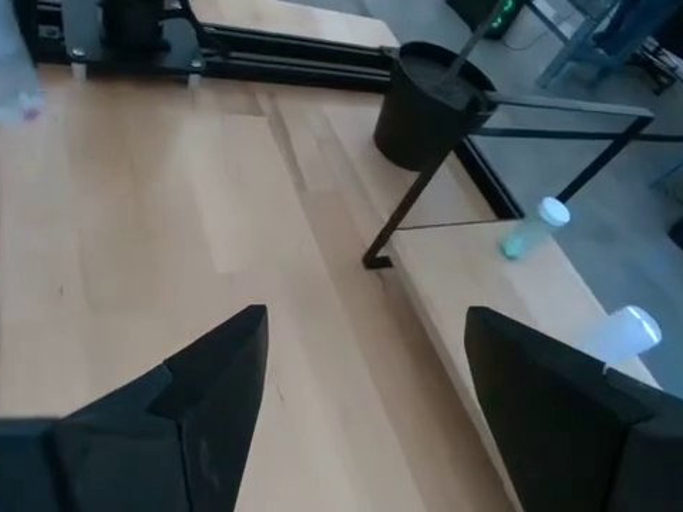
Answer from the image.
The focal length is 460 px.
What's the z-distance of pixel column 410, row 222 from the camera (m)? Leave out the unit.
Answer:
0.480
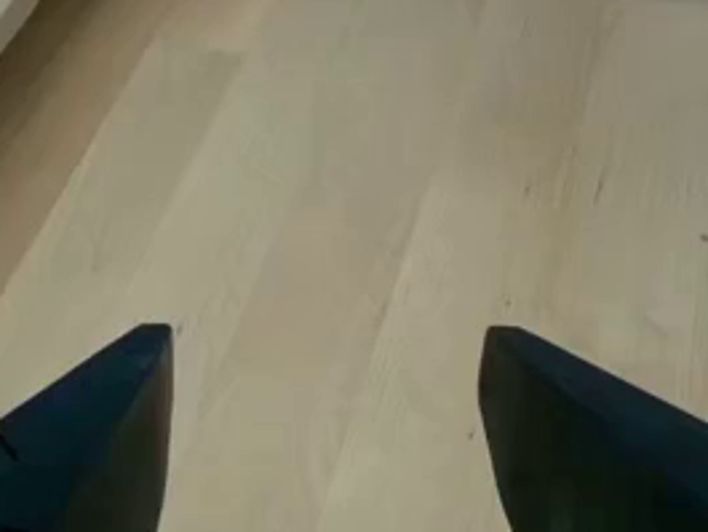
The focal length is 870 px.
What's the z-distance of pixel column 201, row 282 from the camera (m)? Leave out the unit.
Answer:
0.308
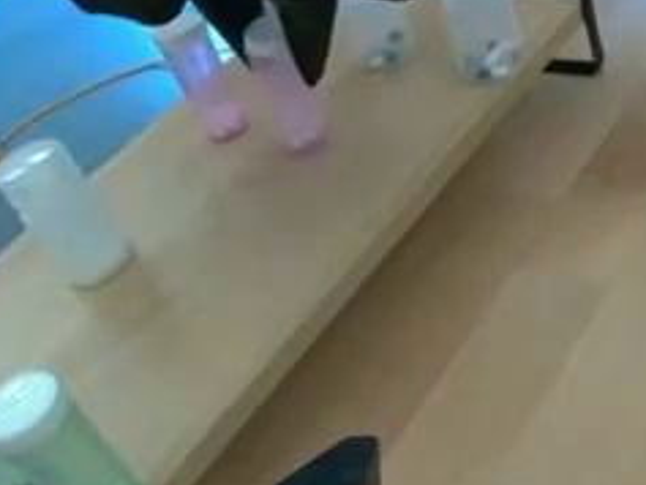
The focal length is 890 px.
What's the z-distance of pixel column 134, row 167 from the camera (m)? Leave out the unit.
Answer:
0.494
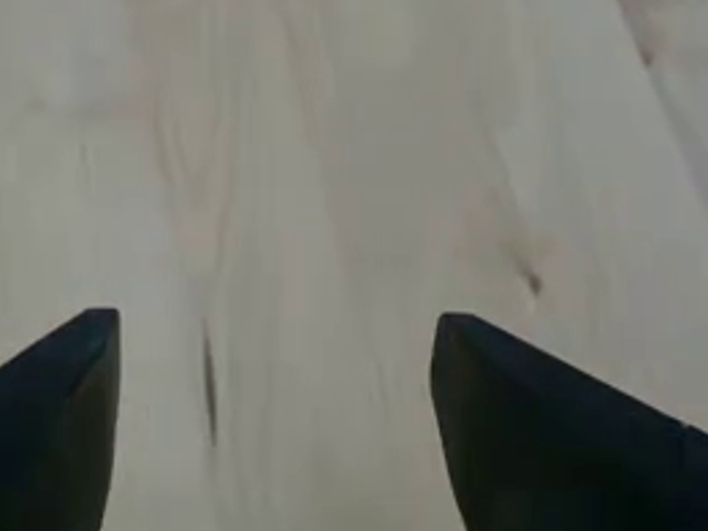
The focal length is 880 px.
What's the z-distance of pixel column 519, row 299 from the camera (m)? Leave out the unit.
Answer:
0.240
